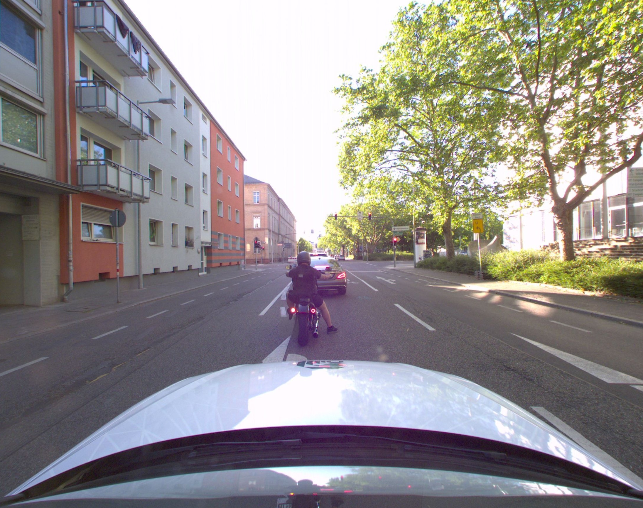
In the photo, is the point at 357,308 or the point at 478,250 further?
the point at 478,250

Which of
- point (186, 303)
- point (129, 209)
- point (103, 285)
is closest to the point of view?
point (186, 303)

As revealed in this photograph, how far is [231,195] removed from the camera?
89.4 feet

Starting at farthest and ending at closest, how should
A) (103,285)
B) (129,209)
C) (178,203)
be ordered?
(178,203) → (129,209) → (103,285)

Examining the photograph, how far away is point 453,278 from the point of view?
1596 cm

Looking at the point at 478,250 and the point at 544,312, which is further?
the point at 478,250

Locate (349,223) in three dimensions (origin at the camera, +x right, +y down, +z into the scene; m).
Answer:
(5.84, -6.32, 60.06)

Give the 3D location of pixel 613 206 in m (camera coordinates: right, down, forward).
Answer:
(21.76, -3.50, 21.63)

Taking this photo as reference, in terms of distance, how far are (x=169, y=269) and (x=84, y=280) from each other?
224 inches

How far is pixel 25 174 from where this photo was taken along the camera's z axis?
7.43 meters

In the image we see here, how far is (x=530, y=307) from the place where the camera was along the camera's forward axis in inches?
320

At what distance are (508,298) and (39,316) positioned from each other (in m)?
14.1

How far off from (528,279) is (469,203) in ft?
36.6

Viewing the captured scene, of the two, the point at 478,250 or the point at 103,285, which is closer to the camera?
the point at 103,285

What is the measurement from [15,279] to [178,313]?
19.0 ft

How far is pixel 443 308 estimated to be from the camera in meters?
7.90

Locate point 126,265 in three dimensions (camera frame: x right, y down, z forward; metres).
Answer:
(-8.58, 0.52, 12.35)

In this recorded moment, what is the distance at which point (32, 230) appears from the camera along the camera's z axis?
8.69m

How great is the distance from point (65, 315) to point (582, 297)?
15090mm

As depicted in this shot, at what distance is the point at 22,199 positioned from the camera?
28.6 feet

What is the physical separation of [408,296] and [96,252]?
38.5 ft

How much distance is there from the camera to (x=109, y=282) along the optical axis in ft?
37.8

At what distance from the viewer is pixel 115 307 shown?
9.02m
